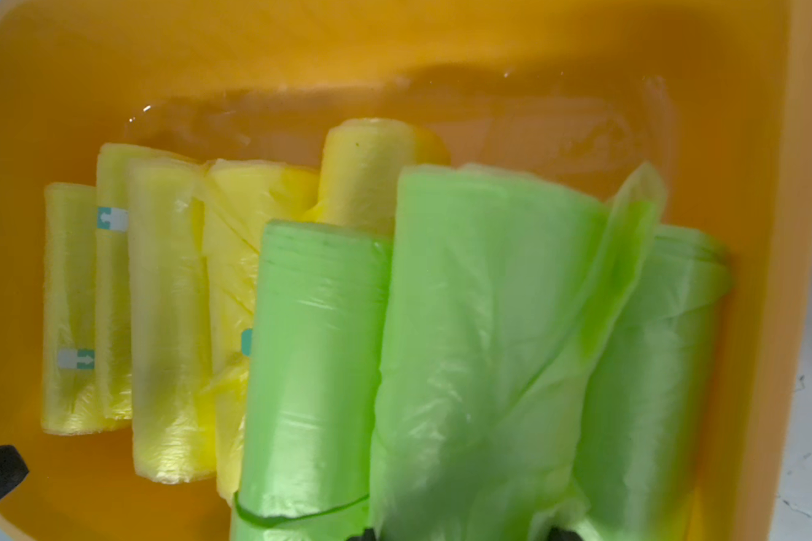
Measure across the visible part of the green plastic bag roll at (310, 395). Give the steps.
Real size ≈ 6.9 cm
Edges: (298, 516), (329, 226)
Size in pixels = √((329 − 298)² + (516 − 226)²) = 292 px
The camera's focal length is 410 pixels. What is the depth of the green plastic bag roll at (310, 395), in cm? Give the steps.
Distance = focal length × real size ÷ size in pixels = 410 × 6.9 ÷ 292 = 9.7 cm
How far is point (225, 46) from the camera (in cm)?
19.7
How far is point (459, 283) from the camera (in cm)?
8.4
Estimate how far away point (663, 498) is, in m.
0.10
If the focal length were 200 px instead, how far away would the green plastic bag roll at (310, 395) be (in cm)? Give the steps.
Distance = focal length × real size ÷ size in pixels = 200 × 6.9 ÷ 292 = 4.7 cm
